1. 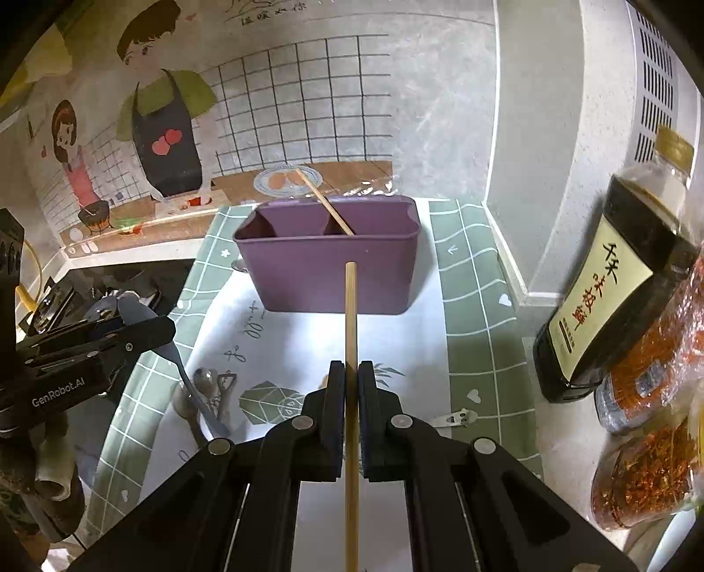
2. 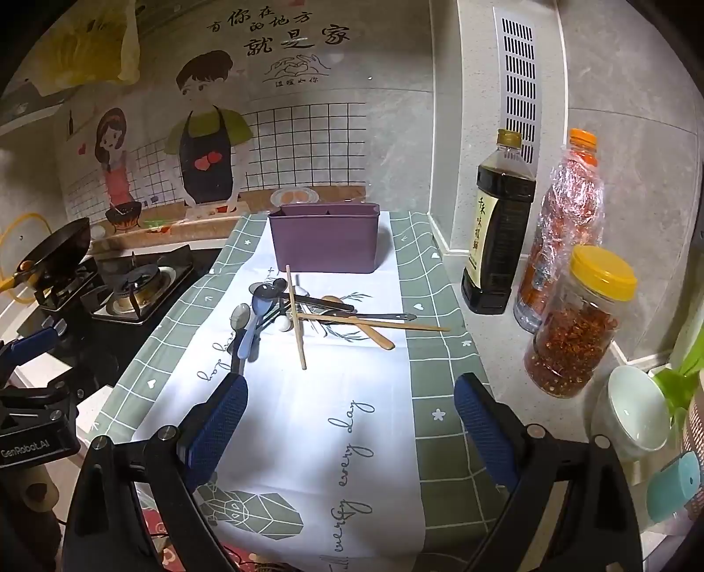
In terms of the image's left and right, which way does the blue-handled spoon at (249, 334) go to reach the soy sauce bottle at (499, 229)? right
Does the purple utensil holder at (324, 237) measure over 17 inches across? no
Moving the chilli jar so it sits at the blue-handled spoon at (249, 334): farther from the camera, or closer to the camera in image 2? farther
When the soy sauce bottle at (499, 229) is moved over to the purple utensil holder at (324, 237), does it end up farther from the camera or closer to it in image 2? farther
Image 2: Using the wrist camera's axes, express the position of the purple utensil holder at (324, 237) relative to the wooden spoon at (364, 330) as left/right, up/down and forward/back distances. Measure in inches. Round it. 2 inches left, 6 inches up, 4 inches forward
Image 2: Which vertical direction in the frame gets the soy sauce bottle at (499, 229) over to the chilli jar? down
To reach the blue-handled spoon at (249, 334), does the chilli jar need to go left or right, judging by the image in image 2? left
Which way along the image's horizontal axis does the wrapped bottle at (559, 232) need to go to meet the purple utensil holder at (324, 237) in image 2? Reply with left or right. left
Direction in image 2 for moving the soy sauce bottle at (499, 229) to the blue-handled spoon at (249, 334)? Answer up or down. down
